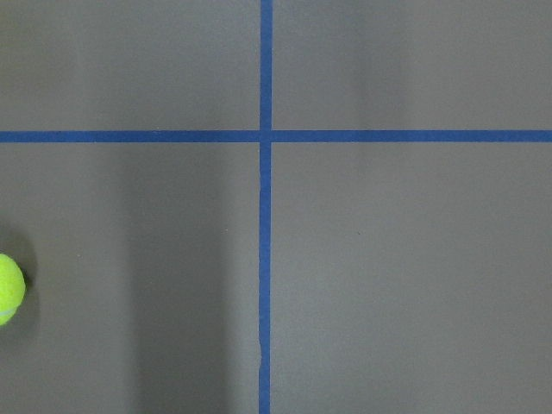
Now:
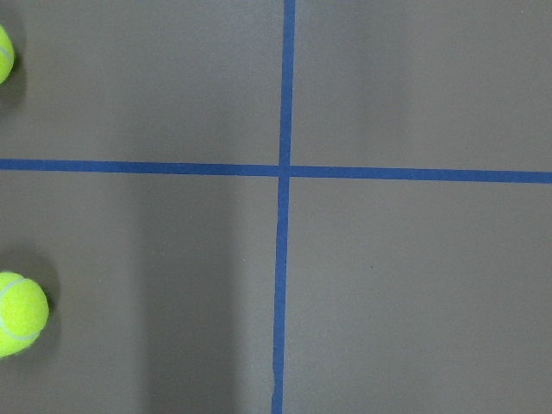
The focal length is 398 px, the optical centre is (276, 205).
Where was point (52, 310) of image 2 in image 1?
[28, 286]
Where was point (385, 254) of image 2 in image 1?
[371, 219]
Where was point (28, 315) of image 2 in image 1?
[2, 290]
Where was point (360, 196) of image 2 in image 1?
[344, 160]
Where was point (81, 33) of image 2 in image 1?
out of view
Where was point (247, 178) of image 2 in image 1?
[227, 144]
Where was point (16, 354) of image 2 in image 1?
out of view
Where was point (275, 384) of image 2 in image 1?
[262, 356]
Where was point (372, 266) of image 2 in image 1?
[358, 233]
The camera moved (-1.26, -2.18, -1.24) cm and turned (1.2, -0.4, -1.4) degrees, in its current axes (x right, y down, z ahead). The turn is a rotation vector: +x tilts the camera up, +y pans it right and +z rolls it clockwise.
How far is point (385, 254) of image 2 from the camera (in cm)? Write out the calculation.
In image 1: (371, 219)
Lens distortion: small
Corrected for the turn = (371, 219) rotated by (-1.2, 0.4, 1.4) degrees = (374, 230)
Disparity in y = 230 - 254 = -24 px
Pixels from centre = 230 - 205 = 25 px
Depth = (focal length * move down - pixels from centre * move ahead) / disparity = (398 * (-2.18) - 25 * (-1.24)) / (-24) = (-867.64 - (-31)) / (-24) = -836.64 / (-24) = 34.9 cm
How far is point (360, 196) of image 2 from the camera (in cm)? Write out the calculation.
In image 1: (344, 160)
Lens distortion: small
Corrected for the turn = (344, 160) rotated by (-1.2, 0.4, 1.4) degrees = (348, 170)
Disparity in y = 170 - 196 = -26 px
Pixels from centre = 170 - 205 = -35 px
Depth = (focal length * move down - pixels from centre * move ahead) / disparity = (398 * (-2.18) - (-35) * (-1.24)) / (-26) = (-867.64 - 43.4) / (-26) = -911.04 / (-26) = 35.0 cm
